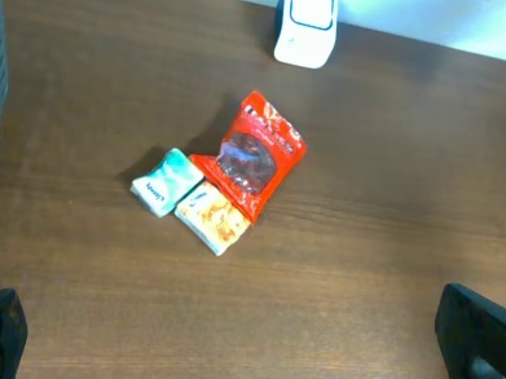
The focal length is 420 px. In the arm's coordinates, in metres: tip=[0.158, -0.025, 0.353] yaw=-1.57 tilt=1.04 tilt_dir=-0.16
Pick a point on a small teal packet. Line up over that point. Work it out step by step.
Small teal packet: pixel (165, 185)
Spot straight below the gripper: below the picture
Offset right in the picture ≈ 0.009 m
Offset up in the picture ≈ 0.212 m
Picture right, in the arm's axes = (cos(yaw), sin(yaw)) = (cos(-1.57), sin(-1.57)) = (0.001, -1.000)
Picture up, in the arm's axes = (-sin(yaw), cos(yaw)) = (1.000, 0.001)
Move = offset right × picture right + offset up × picture up = 0.009 × (0.001, -1.000) + 0.212 × (1.000, 0.001) = (0.212, -0.009) m
Goal = tip + move = (0.158, -0.025) + (0.212, -0.009) = (0.370, -0.034) m
Distance to move = √(0.212² + (-0.009)²) = 0.212 m
Already lined up (within 0.02 m)? 0.212 ≥ 0.02, so no
